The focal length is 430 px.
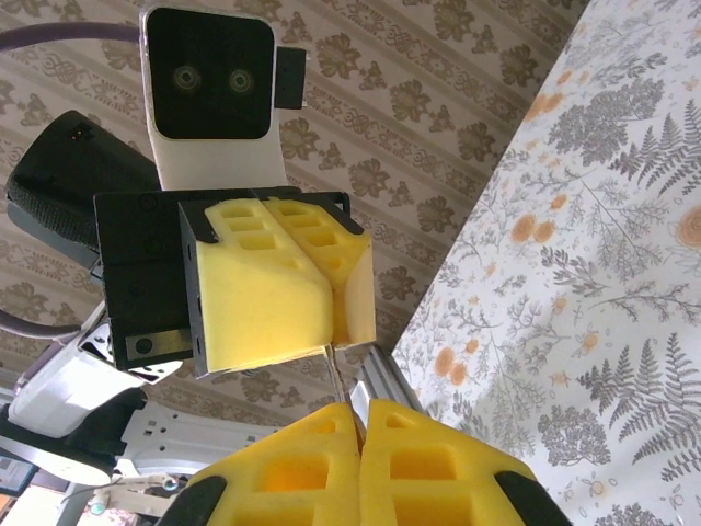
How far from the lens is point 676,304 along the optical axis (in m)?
0.331

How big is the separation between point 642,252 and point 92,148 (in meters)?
0.422

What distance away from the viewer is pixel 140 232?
0.479 feet

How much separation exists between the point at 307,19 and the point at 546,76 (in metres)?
0.413

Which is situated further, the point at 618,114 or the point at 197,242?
the point at 618,114

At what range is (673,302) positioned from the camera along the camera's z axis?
33.3 centimetres

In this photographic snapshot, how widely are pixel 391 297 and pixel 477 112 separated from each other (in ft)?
1.162

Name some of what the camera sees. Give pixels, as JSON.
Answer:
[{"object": "thin wire", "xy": [337, 376]}]

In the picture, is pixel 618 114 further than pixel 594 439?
Yes

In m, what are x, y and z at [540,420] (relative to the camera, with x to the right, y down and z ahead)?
(0.175, 0.148, 0.398)

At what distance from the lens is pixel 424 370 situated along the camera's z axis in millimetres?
611

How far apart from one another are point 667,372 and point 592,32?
19.60 inches

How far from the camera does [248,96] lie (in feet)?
0.520

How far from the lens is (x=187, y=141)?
0.157 metres

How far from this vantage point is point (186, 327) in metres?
0.163

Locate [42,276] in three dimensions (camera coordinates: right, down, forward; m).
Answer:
(-0.485, 0.022, 0.658)

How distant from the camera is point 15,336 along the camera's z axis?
2.222ft
